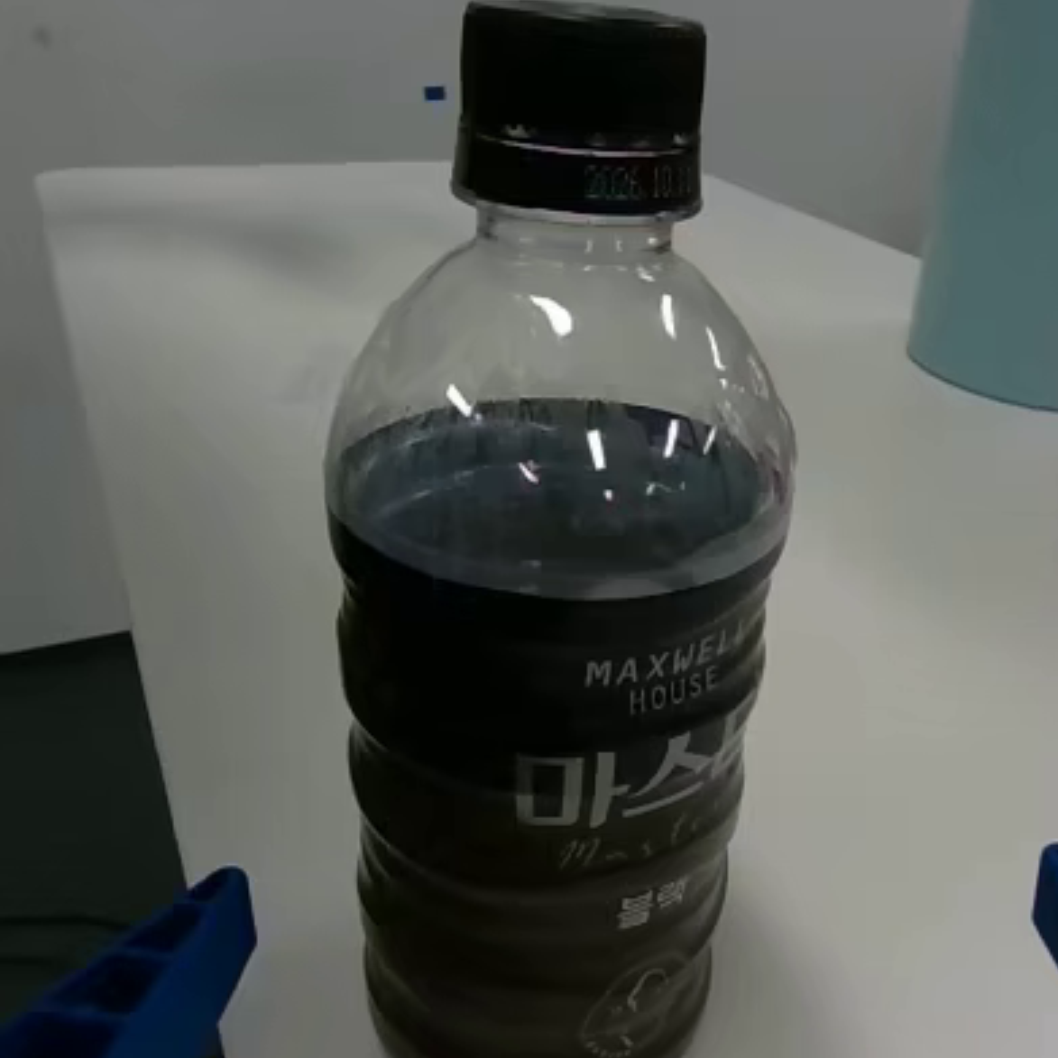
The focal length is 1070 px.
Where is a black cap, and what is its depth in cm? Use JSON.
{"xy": [580, 74], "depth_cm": 11.6}
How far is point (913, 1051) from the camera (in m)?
0.22
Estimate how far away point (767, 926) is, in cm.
24.1
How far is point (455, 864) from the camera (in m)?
0.16
